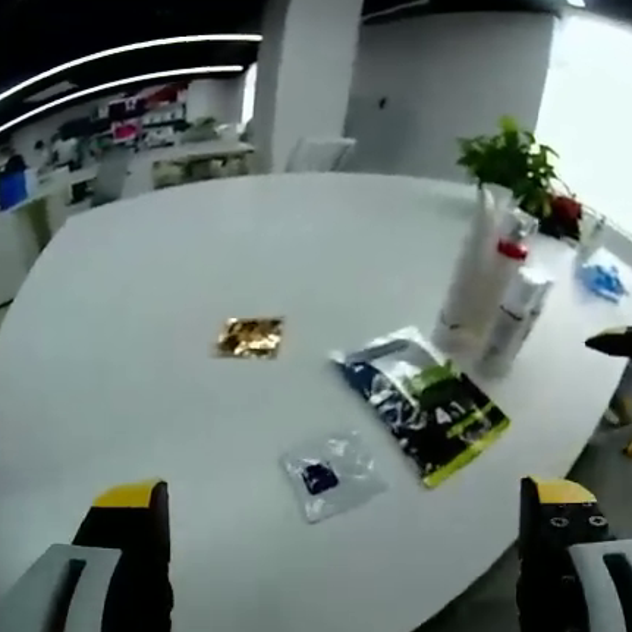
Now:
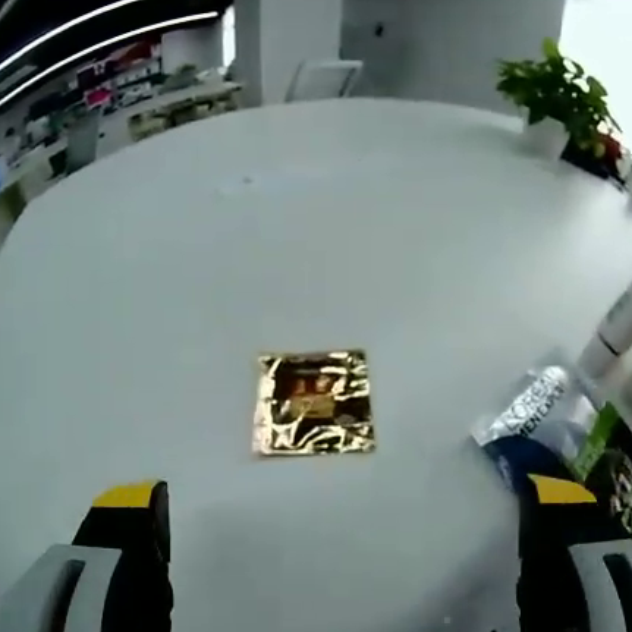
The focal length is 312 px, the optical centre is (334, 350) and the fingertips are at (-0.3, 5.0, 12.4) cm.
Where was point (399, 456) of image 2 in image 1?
[288, 364]
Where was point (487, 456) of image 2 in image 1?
[341, 369]
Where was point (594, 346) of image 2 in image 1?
[439, 325]
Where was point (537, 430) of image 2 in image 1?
[376, 361]
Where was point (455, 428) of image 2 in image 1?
[325, 355]
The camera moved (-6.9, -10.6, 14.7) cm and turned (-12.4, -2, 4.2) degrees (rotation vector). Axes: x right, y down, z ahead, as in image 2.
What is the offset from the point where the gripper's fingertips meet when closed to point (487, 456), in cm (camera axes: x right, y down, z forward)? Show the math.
In image 1: (341, 369)
Lens distortion: too large to triangulate
Estimated depth ≈ 14.9 cm
Right of the camera ≈ 8.4 cm
Down from the camera ≈ 5.8 cm
From the fingertips = (right, down, depth) - fingertips = (8.4, 5.8, 14.9) - (-0.3, 5.0, 12.4) = (8.7, 0.8, 2.5) cm
Between the fingers? no
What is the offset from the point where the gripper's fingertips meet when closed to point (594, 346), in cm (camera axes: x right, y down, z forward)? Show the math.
In image 1: (439, 325)
Lens distortion: too large to triangulate
Estimated depth ≈ 16.8 cm
Right of the camera ≈ 19.0 cm
Down from the camera ≈ -0.3 cm
From the fingertips = (right, down, depth) - fingertips = (19.0, -0.3, 16.8) - (-0.3, 5.0, 12.4) = (19.3, -5.3, 4.4) cm
Between the fingers? no
